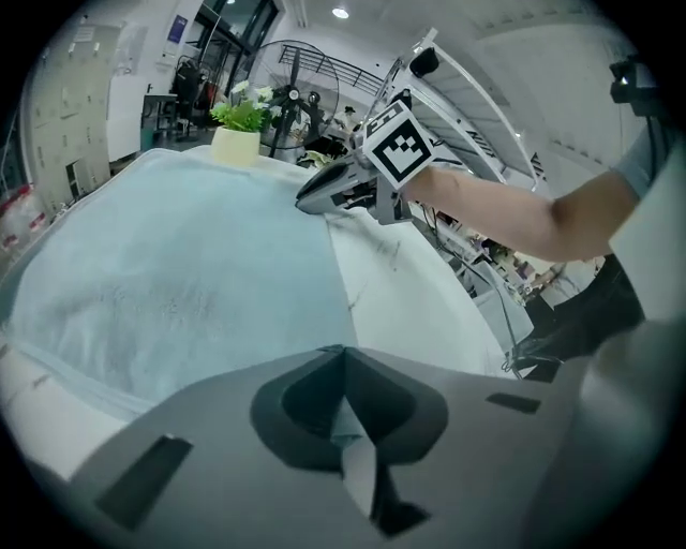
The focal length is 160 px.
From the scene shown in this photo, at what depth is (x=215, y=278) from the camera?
110 millimetres

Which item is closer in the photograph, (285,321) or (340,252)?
(285,321)

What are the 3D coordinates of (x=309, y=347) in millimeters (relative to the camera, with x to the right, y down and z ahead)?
(-24, 56, 107)

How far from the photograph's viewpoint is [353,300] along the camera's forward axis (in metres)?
0.158

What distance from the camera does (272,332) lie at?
10.4cm

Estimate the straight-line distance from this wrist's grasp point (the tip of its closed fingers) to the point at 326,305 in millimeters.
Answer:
44

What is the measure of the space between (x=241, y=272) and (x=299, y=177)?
330 millimetres

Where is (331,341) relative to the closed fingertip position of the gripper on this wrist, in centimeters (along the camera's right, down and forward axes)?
(-1.6, 0.2, 0.8)

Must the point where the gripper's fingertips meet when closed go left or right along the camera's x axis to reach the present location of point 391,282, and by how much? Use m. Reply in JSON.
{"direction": "right", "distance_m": 0.058}

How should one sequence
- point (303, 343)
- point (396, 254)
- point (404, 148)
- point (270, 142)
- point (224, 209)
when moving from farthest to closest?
point (270, 142)
point (396, 254)
point (224, 209)
point (404, 148)
point (303, 343)

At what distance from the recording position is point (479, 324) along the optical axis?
0.806 ft

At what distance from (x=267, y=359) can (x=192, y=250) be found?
0.117 metres

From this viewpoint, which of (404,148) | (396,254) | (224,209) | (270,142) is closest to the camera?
(404,148)

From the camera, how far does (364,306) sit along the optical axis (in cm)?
16.1

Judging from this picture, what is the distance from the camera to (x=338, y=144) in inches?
81.39

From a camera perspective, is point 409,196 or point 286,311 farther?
point 409,196

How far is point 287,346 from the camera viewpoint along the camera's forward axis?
0.334 ft

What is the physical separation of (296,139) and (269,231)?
129.0 centimetres

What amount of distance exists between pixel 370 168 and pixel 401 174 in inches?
1.52

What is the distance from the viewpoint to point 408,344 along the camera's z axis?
148mm

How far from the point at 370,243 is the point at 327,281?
0.130 meters

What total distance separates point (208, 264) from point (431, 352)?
233mm

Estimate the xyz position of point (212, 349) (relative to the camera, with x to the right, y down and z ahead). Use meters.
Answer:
(-0.080, 0.049, 0.078)

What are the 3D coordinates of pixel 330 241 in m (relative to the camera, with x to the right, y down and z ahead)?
(-0.016, -0.038, 0.213)

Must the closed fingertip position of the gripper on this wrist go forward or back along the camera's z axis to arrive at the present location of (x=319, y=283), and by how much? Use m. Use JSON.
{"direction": "forward", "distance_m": 0.044}

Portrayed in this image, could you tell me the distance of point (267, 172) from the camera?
308mm

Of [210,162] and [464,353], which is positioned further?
[210,162]
